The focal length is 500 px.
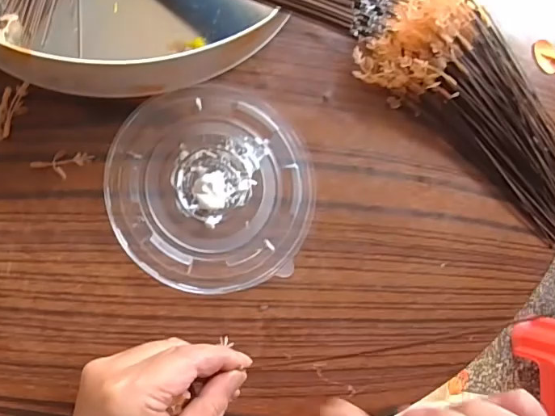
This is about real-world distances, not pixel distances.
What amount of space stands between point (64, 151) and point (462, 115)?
0.305m

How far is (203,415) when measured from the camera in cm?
26.1

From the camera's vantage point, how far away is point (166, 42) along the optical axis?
12.77 inches

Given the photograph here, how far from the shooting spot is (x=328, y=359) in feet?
1.139

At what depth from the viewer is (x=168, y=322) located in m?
0.315

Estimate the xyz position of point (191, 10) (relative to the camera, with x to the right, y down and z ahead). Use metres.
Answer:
(-0.058, -0.146, 0.338)

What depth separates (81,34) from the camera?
30.7 cm

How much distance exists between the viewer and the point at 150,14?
0.323 m

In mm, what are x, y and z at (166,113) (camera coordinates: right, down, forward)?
(-73, -64, 322)

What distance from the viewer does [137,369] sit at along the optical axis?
0.801ft

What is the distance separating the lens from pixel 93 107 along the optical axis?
0.997 feet

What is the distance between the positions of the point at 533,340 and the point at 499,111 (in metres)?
0.978

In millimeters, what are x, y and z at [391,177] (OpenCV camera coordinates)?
(88, -24, 373)

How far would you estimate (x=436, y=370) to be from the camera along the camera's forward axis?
376 millimetres

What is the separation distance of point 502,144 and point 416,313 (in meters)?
0.162

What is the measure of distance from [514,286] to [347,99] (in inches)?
8.66

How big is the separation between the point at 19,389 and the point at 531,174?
0.445 metres
